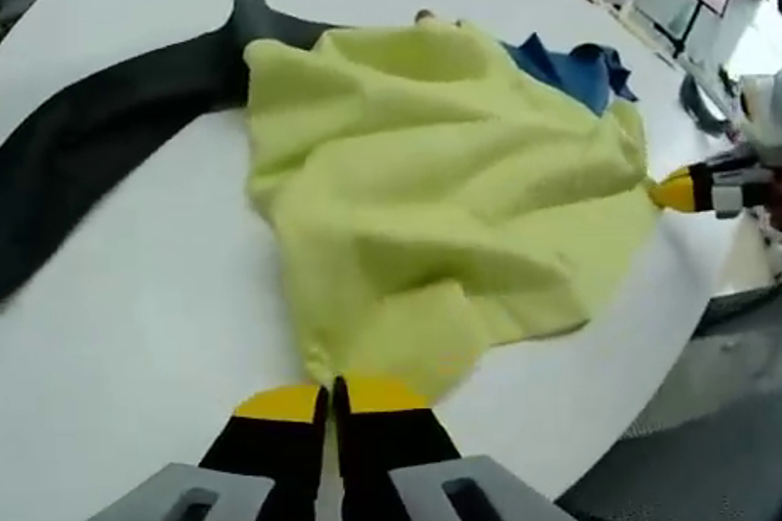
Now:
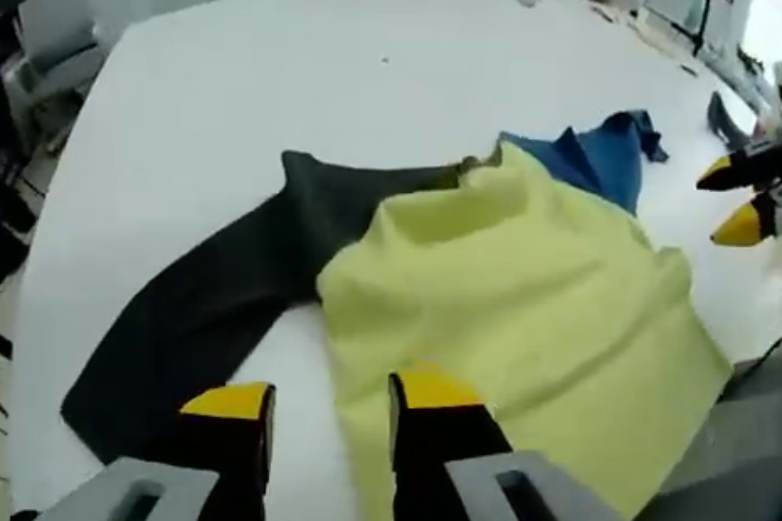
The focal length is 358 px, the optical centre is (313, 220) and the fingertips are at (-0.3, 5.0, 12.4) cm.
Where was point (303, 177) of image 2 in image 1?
[251, 12]
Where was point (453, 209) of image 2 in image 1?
[404, 45]
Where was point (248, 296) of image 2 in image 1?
[174, 87]
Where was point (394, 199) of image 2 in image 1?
[340, 31]
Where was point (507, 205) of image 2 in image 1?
[463, 63]
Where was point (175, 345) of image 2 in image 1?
[77, 143]
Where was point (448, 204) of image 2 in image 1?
[397, 37]
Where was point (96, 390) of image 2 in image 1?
out of view
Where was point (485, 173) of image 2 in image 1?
[441, 24]
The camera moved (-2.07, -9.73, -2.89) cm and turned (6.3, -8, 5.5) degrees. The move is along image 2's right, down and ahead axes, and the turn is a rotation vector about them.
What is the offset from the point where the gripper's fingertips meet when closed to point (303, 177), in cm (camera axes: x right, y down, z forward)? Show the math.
Match in image 1: (251, 12)
Lens distortion: too large to triangulate
Depth ≈ 27.8 cm
Right of the camera = (x − centre x) × depth / focal length = (303 − 313) × 27.8 / 358 = -0.8 cm
Down from the camera = (y − centre y) × depth / focal length = (177 − 220) × 27.8 / 358 = -3.3 cm
From the fingertips = (right, down, depth) − fingertips = (-0.8, -3.3, 27.8) − (-0.3, 5.0, 12.4) = (-0.5, -8.3, 15.4) cm
Would the fingertips close on that exact spot? no
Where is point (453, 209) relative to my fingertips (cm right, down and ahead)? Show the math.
Match in image 1: (404, 45)
Lens distortion: too large to triangulate
Depth ≈ 25.8 cm
Right of the camera ≈ 10.6 cm
Down from the camera ≈ -0.9 cm
From the fingertips = (right, down, depth) − fingertips = (10.6, -0.9, 25.8) − (-0.3, 5.0, 12.4) = (10.9, -5.9, 13.4) cm
Would the fingertips close on that exact spot? no
